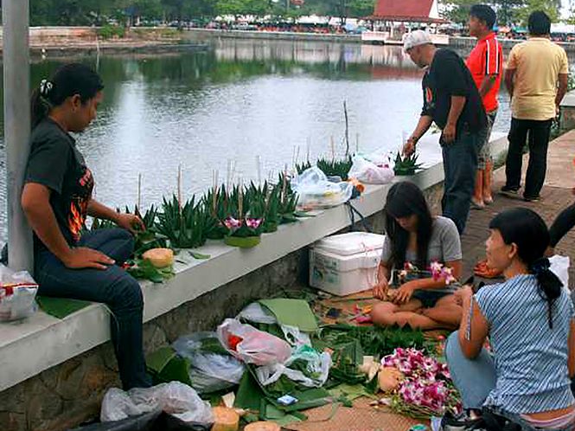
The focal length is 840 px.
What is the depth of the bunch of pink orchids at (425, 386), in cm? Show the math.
Opposite edges: (383, 390), (456, 391)
Actual size: about 30.0 cm
Size in pixels = sqrt((456 - 383)^2 + (391 - 390)^2) = 73 px
Distance from the camera = focal length * actual size / size in pixels = 840 * 30.0 / 73 = 345.2 cm
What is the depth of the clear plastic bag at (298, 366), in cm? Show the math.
Opposite edges: (254, 368), (330, 370)
Actual size: about 32.2 cm
Size in pixels = sqrt((330 - 254)^2 + (370 - 368)^2) = 76 px
Distance from the camera = focal length * actual size / size in pixels = 840 * 32.2 / 76 = 355.9 cm
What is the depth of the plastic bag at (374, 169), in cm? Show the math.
Opposite edges: (348, 173), (394, 174)
Actual size: about 31.5 cm
Size in pixels = sqrt((394 - 348)^2 + (174 - 173)^2) = 46 px
Distance from the camera = focal length * actual size / size in pixels = 840 * 31.5 / 46 = 575.2 cm
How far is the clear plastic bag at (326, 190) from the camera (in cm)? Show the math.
Opposite edges: (291, 186), (353, 186)
Actual size: about 36.3 cm
Size in pixels = 353 - 291 = 62 px
Distance from the camera = focal length * actual size / size in pixels = 840 * 36.3 / 62 = 491.8 cm
